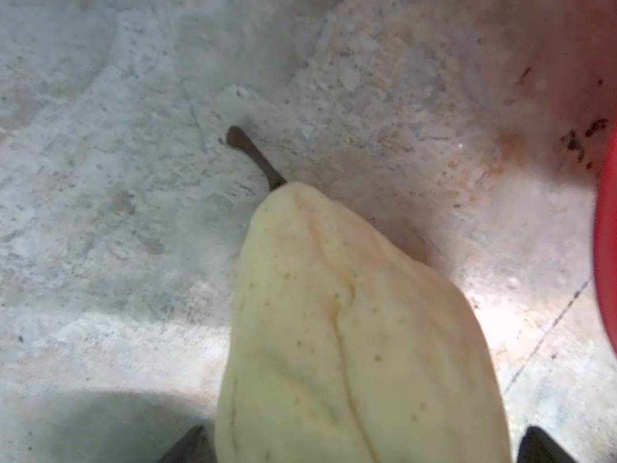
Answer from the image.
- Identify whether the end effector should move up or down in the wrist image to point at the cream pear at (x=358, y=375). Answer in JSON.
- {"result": "up"}
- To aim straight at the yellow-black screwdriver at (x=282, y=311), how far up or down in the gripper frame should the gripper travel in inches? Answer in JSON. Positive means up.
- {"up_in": null}
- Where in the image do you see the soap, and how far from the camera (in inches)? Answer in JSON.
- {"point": null, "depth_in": null}
